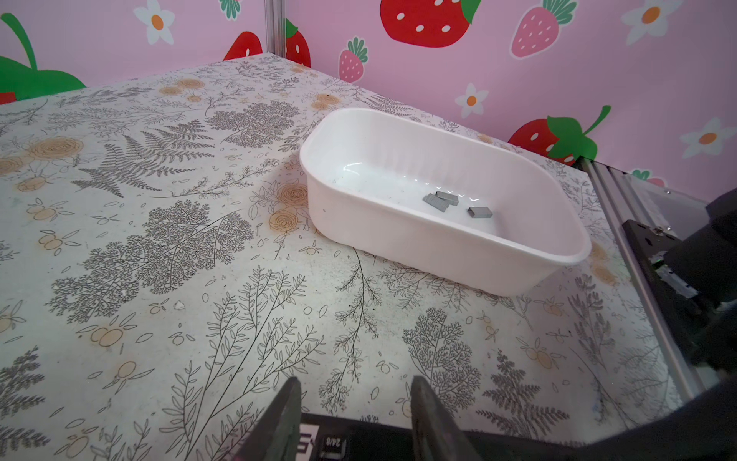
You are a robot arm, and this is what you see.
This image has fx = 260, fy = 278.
1. how far the staples @ x=440, y=200 from the floral counter @ x=159, y=279
Give it in millimeters.
283 millimeters.
2. Pixel x=139, y=435 and the white tray @ x=399, y=243: distance, in millimeters?
190 millimeters.
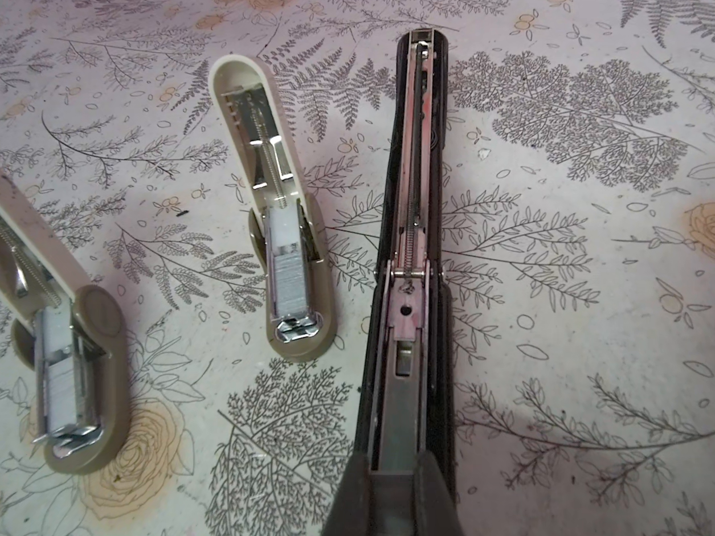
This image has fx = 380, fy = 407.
3. how far pixel x=697, y=503 from pixel x=420, y=417
Give it in millimeters.
89 millimeters.
4. Pixel x=549, y=467 and pixel x=83, y=222: distance, in millimeters?
249 millimeters.
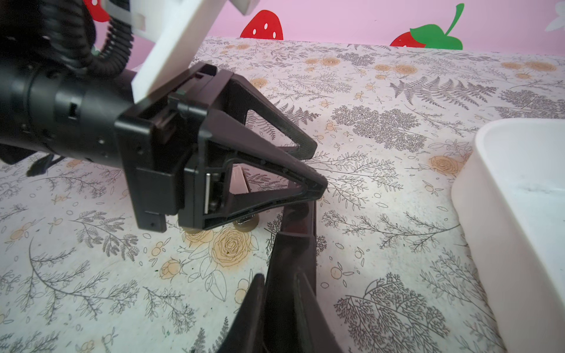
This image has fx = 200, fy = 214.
5. how far pixel x=411, y=96 from pixel x=69, y=88
Give it in millimeters.
400 millimeters.
6. Pixel x=283, y=18 and pixel x=428, y=311: distance, in millimeters?
653 millimeters.
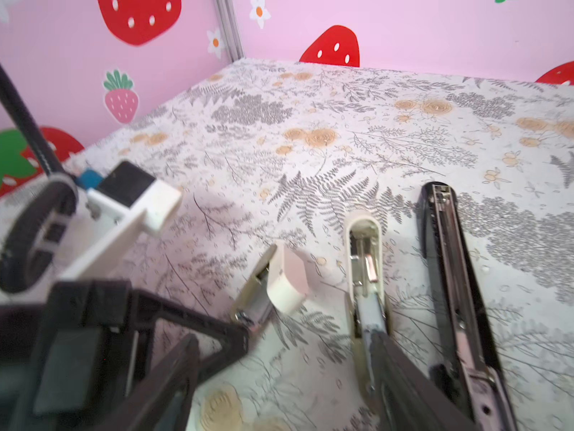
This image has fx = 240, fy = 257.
7. how far the black stapler @ x=448, y=261 from pixel x=181, y=220
Give it in millimeters.
258 millimeters.
8. Pixel x=69, y=281 and pixel x=139, y=394: distance, in millimeters?
72 millimeters.
